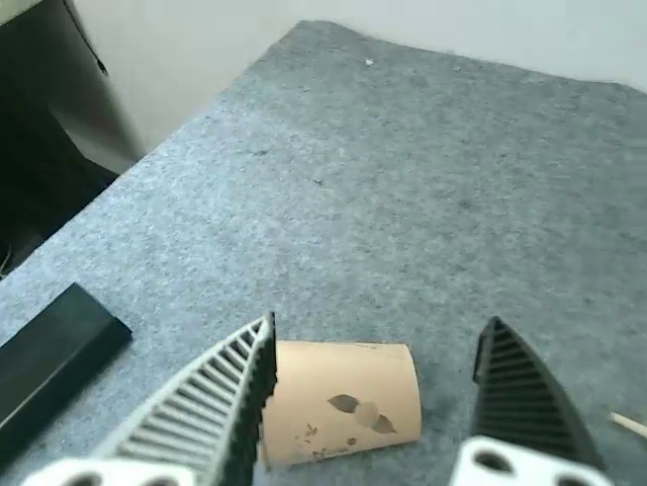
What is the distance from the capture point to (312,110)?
18.04 inches

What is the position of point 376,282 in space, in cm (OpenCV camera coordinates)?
(3.9, 2.7, 33.3)

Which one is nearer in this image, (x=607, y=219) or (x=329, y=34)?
(x=607, y=219)

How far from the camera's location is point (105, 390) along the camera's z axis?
319mm

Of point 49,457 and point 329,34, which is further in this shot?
point 329,34

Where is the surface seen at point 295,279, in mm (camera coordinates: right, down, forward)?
(-20, 25, 342)

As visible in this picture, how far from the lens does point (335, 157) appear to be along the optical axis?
413 millimetres

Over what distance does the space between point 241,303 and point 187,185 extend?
0.140m

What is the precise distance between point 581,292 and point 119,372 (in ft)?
1.061

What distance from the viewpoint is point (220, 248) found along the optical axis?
1.211 ft

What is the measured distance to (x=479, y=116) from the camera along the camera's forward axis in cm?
41.4

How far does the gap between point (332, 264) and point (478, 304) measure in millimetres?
108

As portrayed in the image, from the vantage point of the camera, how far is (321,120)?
446 millimetres

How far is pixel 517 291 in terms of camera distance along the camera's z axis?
315mm

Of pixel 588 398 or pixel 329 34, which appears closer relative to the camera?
pixel 588 398

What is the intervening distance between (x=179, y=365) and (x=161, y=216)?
0.463ft

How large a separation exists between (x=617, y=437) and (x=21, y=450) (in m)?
0.367

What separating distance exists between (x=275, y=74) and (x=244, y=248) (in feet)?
0.782

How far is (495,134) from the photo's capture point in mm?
399

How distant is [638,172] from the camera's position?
352 millimetres

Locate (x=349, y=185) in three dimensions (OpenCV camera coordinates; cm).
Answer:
(2.3, -5.2, 39.0)
